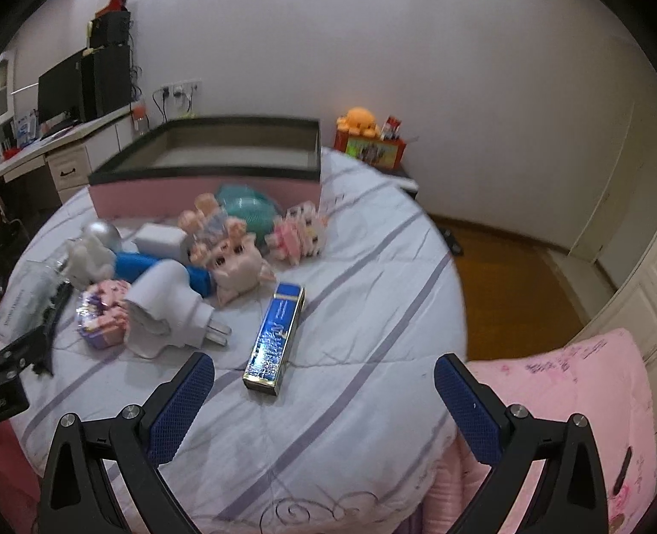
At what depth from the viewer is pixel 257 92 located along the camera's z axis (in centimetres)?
108.6

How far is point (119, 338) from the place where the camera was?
13.5 centimetres

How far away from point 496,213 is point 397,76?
125.3 cm

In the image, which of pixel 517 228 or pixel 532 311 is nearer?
pixel 532 311

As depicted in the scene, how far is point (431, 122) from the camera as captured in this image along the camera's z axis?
1.254 metres

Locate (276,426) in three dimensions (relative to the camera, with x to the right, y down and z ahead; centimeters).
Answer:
(-2.8, 8.8, 12.4)

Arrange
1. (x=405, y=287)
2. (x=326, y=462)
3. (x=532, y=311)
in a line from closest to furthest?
(x=326, y=462), (x=405, y=287), (x=532, y=311)

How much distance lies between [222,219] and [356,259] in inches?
4.65

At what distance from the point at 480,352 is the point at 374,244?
3.511 feet

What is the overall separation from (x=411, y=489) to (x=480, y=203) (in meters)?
1.949

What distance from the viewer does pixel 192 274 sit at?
17.3 centimetres

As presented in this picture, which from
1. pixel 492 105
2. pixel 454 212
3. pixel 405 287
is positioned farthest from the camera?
pixel 454 212

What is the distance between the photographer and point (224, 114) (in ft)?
3.741

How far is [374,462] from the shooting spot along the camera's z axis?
0.379 ft

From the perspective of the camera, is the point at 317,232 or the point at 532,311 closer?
the point at 317,232

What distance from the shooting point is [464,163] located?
143.1cm

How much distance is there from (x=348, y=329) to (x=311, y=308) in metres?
0.030

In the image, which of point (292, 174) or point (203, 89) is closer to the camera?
point (292, 174)

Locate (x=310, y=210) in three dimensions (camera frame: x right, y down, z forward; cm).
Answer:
(-1.5, -4.7, 21.7)

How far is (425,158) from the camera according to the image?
1412 mm

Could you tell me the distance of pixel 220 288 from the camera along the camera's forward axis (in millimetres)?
179

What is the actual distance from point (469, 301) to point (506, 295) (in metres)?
0.362

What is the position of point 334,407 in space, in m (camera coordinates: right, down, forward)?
(0.004, 0.081, 0.138)
